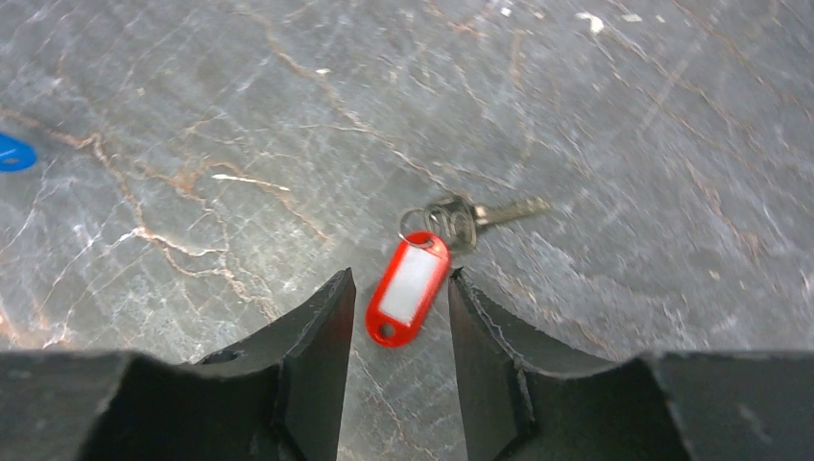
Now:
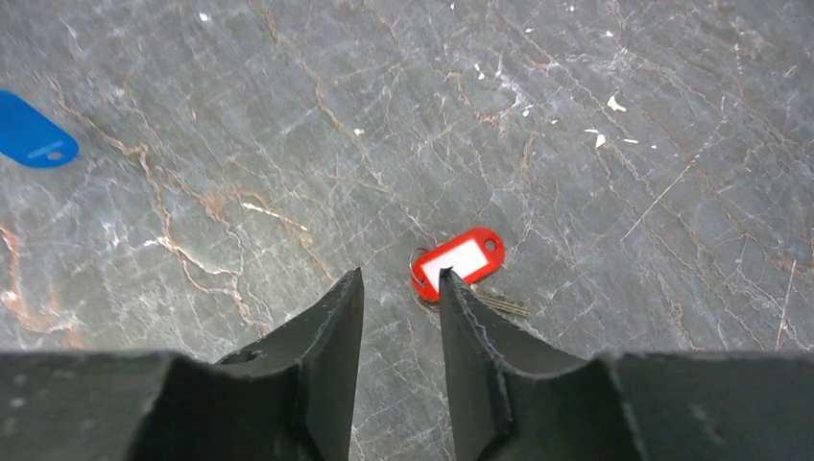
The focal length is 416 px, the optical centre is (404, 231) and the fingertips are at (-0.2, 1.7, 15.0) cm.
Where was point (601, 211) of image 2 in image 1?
[610, 105]
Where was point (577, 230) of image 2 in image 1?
[586, 131]
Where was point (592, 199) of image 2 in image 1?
[598, 93]
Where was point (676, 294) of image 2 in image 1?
[710, 180]
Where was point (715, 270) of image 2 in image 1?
[752, 145]
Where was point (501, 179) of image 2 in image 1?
[490, 91]
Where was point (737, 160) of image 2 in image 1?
[762, 14]
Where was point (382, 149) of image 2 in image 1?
[352, 85]
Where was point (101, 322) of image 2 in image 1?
[94, 328]
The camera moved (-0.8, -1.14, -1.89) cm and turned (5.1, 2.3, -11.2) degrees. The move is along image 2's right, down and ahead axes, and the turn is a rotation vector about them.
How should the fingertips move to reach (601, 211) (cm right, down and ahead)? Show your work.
Match in image 1: (610, 105)
Lens distortion: small
Without the rotation = (610, 105) rotated by (-5.1, -2.3, 11.2) degrees = (602, 185)
Disparity in y = 185 - 211 = -26 px
Pixels from centre = 185 - 231 = -46 px
Depth = (focal length * move down - pixels from centre * move ahead) / disparity = (416 * (-1.14) - (-46) * (-1.89)) / (-26) = (-474.24 - 86.94) / (-26) = -561.18 / (-26) = 21.6 cm
Right of the camera = (x - centre x) * depth / focal length = (601 - 404) * 21.6 / 416 = 10.2 cm
Down from the camera = (y - centre y) * depth / focal length = (211 - 231) * 21.6 / 416 = -1.0 cm
Offset = (right, down, depth) - fingertips = (10.2, -1.0, 21.6) - (-0.2, 1.7, 15.0) = (10.4, -2.7, 6.6) cm
Between the fingers? no
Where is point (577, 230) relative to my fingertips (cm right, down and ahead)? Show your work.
Match in image 1: (586, 131)
Lens distortion: small
Without the rotation = (586, 131) rotated by (-5.1, -2.3, 11.2) degrees = (576, 205)
Disparity in y = 205 - 230 = -25 px
Pixels from centre = 205 - 231 = -26 px
Depth = (focal length * move down - pixels from centre * move ahead) / disparity = (416 * (-1.14) - (-26) * (-1.89)) / (-25) = (-474.24 - 49.14) / (-25) = -523.38 / (-25) = 20.9 cm
Right of the camera = (x - centre x) * depth / focal length = (577 - 404) * 20.9 / 416 = 8.7 cm
Down from the camera = (y - centre y) * depth / focal length = (230 - 231) * 20.9 / 416 = -0.1 cm
Offset = (right, down, depth) - fingertips = (8.7, -0.1, 20.9) - (-0.2, 1.7, 15.0) = (8.9, -1.8, 5.9) cm
Between the fingers? no
